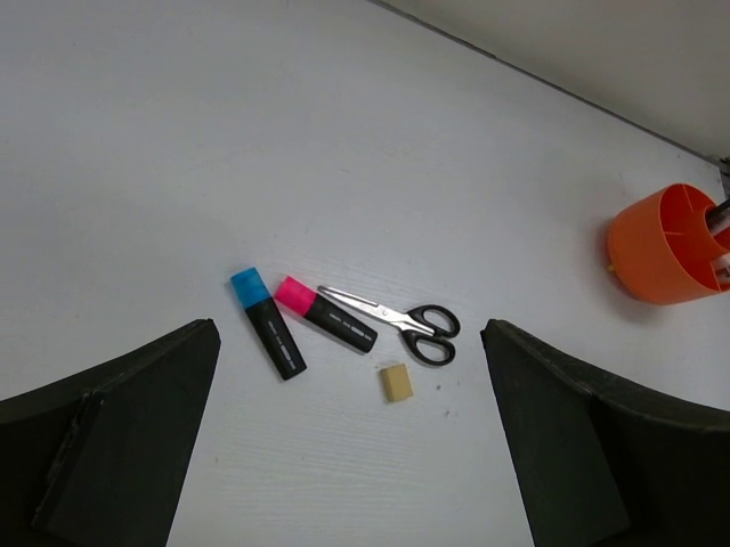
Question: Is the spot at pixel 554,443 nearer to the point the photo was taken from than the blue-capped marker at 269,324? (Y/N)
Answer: Y

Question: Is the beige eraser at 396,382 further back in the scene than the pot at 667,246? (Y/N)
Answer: N

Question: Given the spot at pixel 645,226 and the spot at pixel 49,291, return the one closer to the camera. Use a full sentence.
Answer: Between the spot at pixel 645,226 and the spot at pixel 49,291, the one that comes first in depth is the spot at pixel 49,291.

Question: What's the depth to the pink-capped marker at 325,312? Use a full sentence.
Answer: The z-distance from the camera to the pink-capped marker at 325,312 is 41.5cm.

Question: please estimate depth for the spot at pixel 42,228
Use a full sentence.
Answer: The distance between the lens and the spot at pixel 42,228 is 36.1cm.

